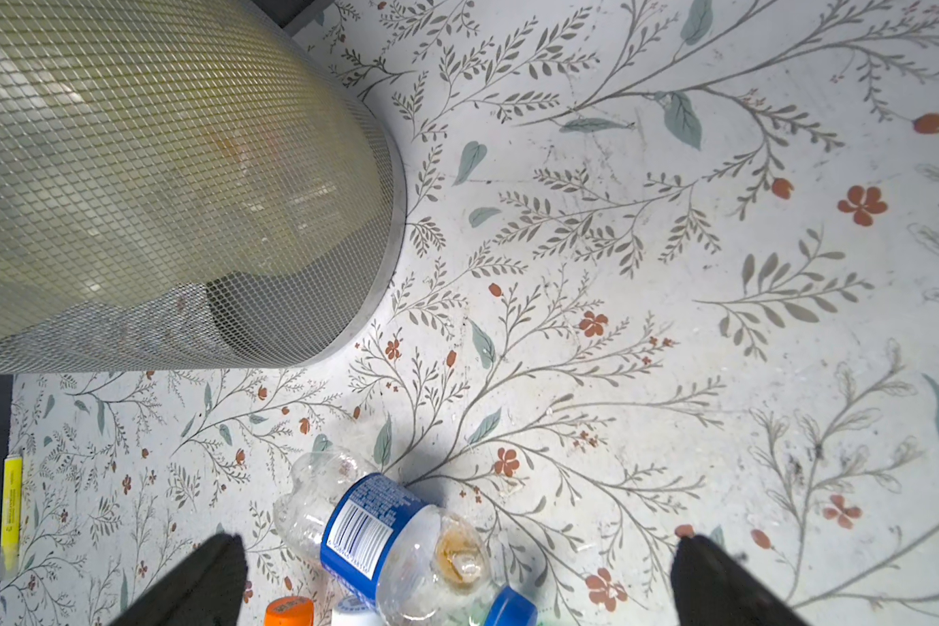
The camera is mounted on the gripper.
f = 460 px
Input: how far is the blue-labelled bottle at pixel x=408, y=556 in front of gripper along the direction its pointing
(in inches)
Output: roughly 3.4 in
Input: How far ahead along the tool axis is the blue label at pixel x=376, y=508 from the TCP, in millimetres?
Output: roughly 113 mm
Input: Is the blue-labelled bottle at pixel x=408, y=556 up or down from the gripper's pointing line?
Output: down
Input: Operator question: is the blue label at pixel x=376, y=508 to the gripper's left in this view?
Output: yes
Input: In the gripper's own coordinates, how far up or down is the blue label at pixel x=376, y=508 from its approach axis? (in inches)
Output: 4.6 in down
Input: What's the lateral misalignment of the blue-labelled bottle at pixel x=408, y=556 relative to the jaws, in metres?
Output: 0.028 m to the left
